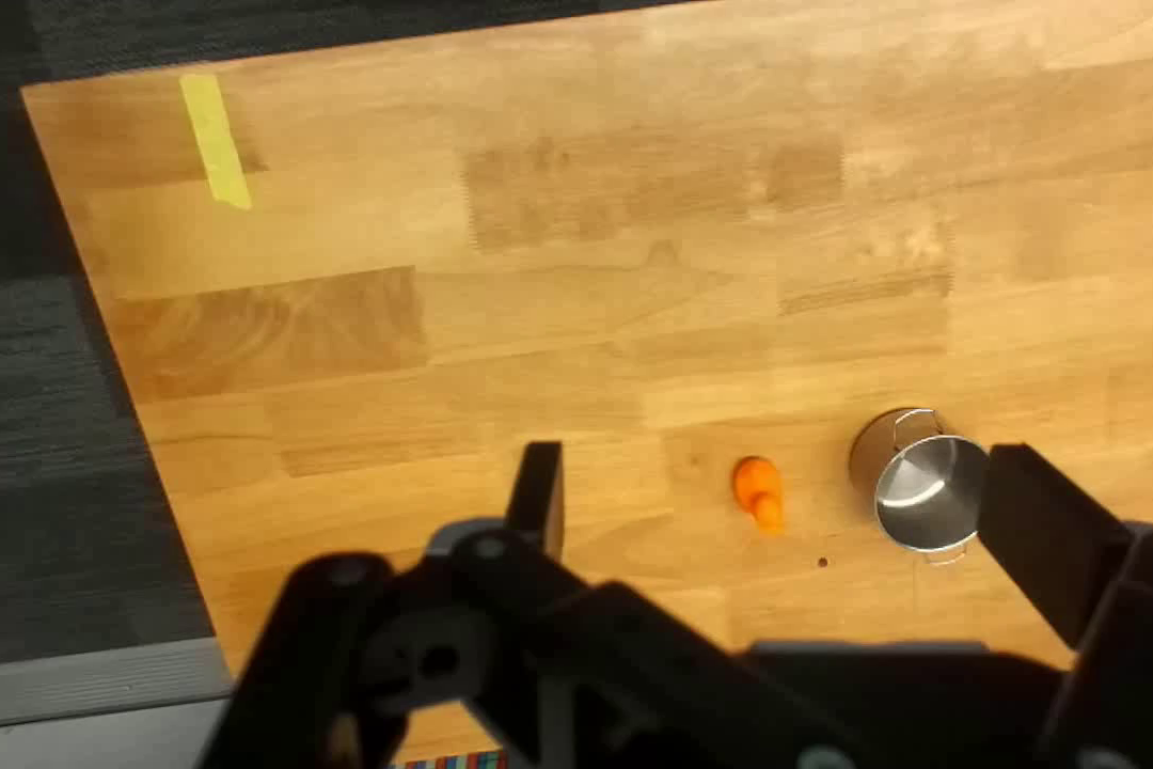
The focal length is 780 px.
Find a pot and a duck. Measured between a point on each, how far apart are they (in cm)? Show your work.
Pot: at (869, 460), depth ≈ 61.7 cm
Duck: at (759, 490), depth ≈ 60.8 cm
Difference across the image ≈ 9.1 cm
Depth difference = 61.7 − 60.8 = 0.9 cm
Distance = √(difference across the image² + depth difference²) = √(9.1² + 0.9²) = 9.1 cm
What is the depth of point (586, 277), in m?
0.57
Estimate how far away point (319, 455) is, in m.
0.61
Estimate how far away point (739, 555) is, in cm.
65.5
